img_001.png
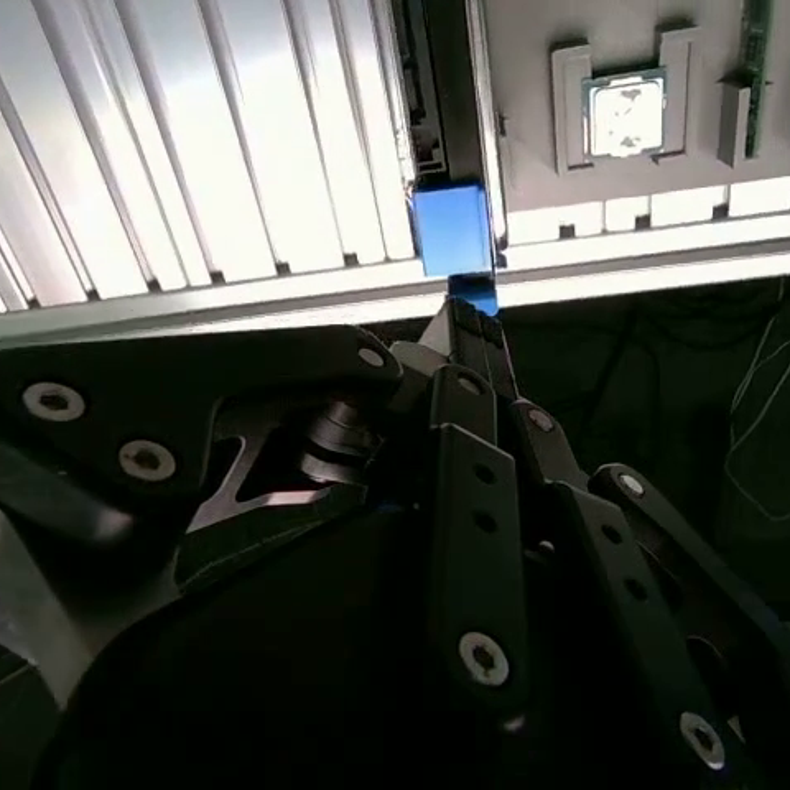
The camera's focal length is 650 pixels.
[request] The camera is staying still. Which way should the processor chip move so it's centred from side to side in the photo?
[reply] Left
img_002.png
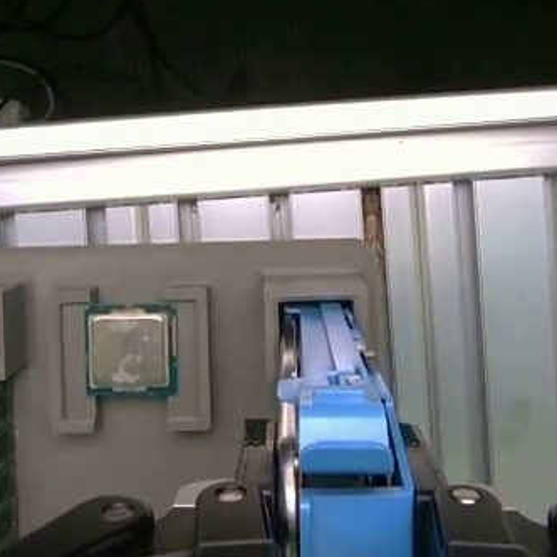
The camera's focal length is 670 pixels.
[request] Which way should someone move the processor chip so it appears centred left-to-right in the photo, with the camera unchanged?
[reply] Right
